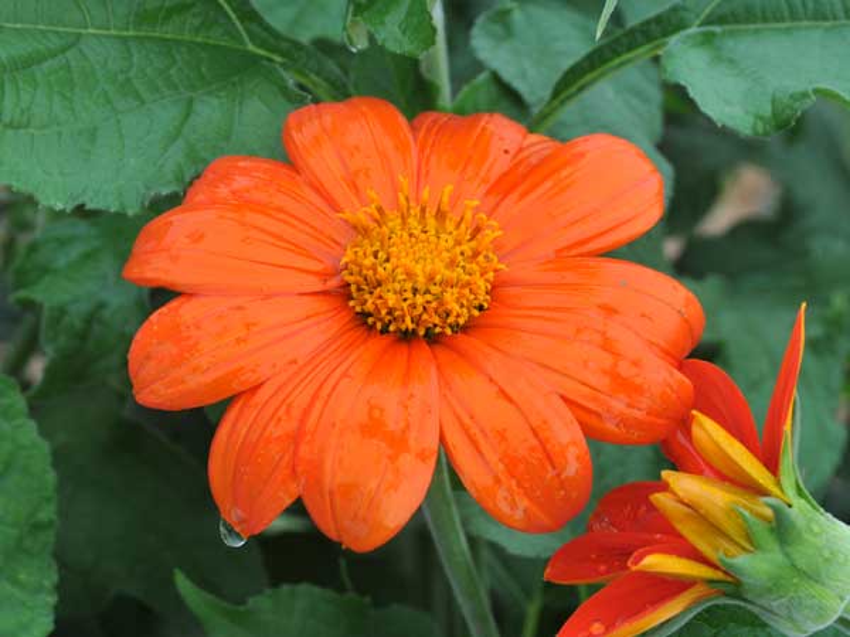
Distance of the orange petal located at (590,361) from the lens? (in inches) 9.7
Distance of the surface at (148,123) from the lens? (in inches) 11.0
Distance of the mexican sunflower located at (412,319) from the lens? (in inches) 10.1
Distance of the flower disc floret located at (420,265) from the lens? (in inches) 10.3
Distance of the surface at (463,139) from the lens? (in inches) 10.8
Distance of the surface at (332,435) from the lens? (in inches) 9.4
